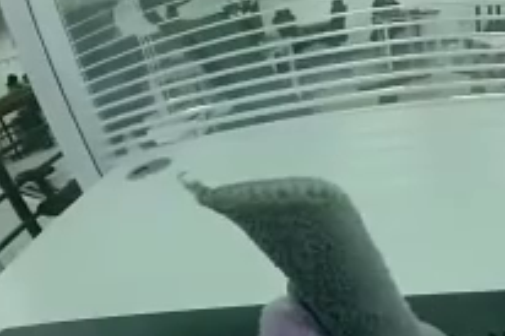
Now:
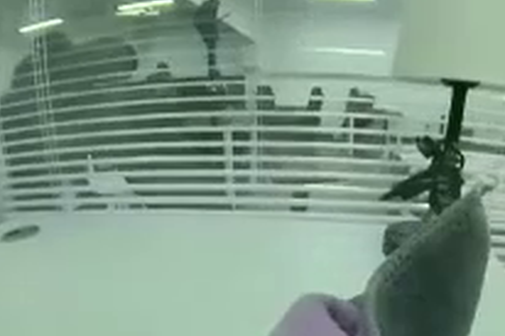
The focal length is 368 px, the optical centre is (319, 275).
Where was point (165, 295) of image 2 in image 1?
[407, 184]
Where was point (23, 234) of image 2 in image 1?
[152, 168]
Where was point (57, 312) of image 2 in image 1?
hidden
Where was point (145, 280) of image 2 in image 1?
[365, 176]
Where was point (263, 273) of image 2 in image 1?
[489, 152]
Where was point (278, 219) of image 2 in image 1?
[442, 106]
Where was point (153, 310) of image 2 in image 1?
[410, 200]
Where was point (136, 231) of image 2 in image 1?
[294, 139]
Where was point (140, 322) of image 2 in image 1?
[411, 213]
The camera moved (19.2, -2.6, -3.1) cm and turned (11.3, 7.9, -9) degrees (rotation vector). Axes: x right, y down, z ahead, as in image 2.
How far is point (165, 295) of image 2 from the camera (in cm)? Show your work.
Match in image 1: (407, 184)
Lens distortion: too large to triangulate
Depth by eye ≈ 35.4 cm
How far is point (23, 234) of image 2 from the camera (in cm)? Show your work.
Match in image 1: (152, 168)
Lens distortion: too large to triangulate
Depth by eye ≈ 49.2 cm
